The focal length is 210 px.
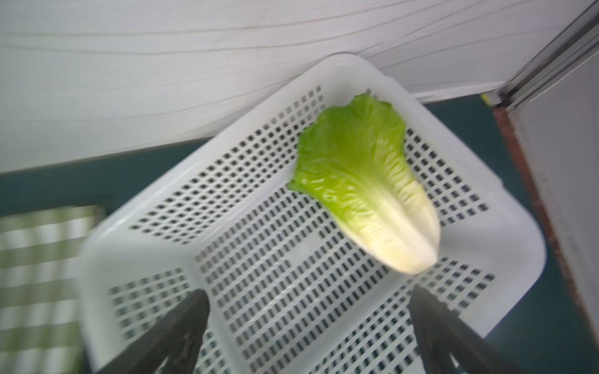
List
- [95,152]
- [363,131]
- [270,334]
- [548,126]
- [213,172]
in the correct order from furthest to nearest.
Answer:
[95,152], [548,126], [270,334], [213,172], [363,131]

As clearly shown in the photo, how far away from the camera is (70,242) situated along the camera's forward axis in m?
0.30

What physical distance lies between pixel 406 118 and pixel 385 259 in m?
0.14

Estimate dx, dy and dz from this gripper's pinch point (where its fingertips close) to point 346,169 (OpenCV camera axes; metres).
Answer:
(0.039, -0.062, 0.107)

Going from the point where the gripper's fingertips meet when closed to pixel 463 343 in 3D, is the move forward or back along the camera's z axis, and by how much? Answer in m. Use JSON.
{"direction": "back", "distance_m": 0.037}

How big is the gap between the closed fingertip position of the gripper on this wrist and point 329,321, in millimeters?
195

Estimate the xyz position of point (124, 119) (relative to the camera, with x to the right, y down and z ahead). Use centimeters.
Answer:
(-25.8, -8.5, 29.9)

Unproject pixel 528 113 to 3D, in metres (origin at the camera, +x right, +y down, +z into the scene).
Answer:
(0.363, -0.106, 0.342)

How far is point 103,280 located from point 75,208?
7.49 inches

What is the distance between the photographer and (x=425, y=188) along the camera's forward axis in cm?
24.2

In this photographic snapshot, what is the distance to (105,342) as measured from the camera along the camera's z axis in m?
0.18

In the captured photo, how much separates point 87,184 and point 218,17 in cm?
33.7

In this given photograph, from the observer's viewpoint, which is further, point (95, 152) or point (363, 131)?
point (95, 152)

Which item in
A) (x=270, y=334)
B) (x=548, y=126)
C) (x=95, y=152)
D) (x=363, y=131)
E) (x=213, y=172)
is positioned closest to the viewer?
(x=363, y=131)

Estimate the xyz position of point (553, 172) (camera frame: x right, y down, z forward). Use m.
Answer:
(0.376, -0.014, 0.318)

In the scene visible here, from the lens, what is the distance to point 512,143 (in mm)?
297

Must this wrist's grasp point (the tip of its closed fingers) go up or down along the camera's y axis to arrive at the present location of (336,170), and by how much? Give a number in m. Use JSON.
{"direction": "up", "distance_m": 0.061}

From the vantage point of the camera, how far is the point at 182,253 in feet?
0.92

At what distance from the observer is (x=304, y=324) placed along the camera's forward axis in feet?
0.85

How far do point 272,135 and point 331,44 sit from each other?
0.12m

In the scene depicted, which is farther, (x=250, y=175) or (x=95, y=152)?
(x=95, y=152)

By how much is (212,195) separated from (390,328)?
23.5cm

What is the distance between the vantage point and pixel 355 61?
0.23m

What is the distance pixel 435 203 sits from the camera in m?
0.24

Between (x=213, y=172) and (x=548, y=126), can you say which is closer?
(x=213, y=172)

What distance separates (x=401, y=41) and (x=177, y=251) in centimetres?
36.8

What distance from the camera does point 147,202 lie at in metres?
0.21
